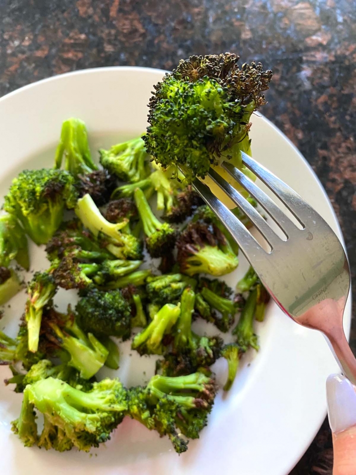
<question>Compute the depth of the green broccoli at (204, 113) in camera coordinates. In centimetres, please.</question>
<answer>17.5 centimetres</answer>
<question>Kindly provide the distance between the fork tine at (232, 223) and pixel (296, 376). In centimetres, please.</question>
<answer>8.4 centimetres</answer>
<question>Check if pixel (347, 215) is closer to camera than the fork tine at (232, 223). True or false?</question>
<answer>false</answer>
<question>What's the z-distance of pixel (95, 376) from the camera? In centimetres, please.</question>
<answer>25.1 centimetres</answer>
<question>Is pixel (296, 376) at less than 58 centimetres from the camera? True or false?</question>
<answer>true</answer>
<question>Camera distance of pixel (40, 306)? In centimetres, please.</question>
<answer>24.1 centimetres</answer>
